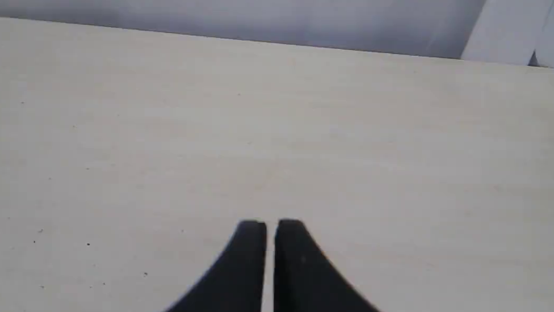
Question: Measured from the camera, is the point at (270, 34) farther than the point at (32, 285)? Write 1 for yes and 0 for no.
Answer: 1

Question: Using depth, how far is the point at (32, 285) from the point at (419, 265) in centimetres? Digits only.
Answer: 26.5

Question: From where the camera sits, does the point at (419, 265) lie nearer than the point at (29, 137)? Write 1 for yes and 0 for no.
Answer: 1

